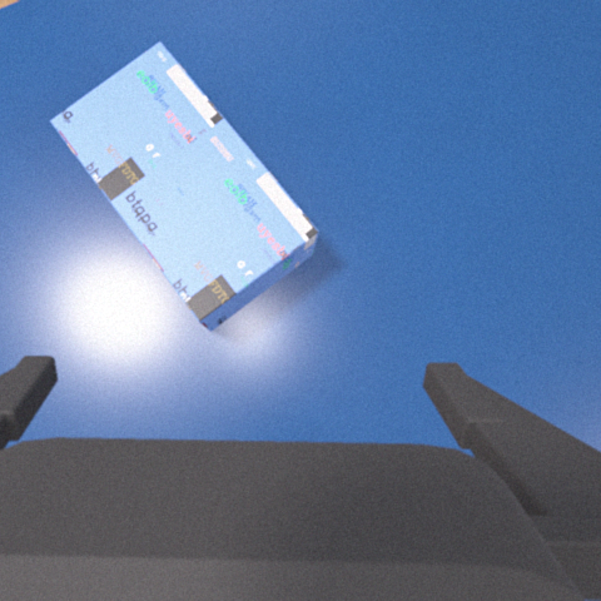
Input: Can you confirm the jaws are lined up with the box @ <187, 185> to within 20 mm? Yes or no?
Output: no
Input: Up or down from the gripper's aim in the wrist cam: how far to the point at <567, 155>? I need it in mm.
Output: 29 mm up
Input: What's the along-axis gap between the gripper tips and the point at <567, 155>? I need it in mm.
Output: approximately 272 mm
